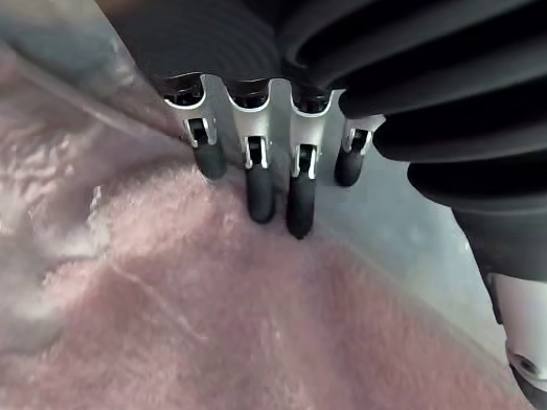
**Question:** The spot at column 320, row 73: less than 30 mm from camera? True or false?
**Answer:** False.

**Question:** Compare the depth of the spot at column 183, row 14 and the spot at column 402, row 31. Which is farther?
**Answer:** The spot at column 183, row 14.

**Question:** what depth is the spot at column 220, row 30 at
Answer in mm.
**Answer:** 74 mm.

**Question:** camera to the spot at column 516, row 224 distance pls
Answer in mm.
**Answer:** 56 mm.

**Question:** Give me the depth of the spot at column 335, row 84. Answer in mm.
**Answer:** 69 mm.

**Question:** Estimate the camera's range to the spot at column 465, row 78. Answer in mm.
**Answer:** 50 mm.

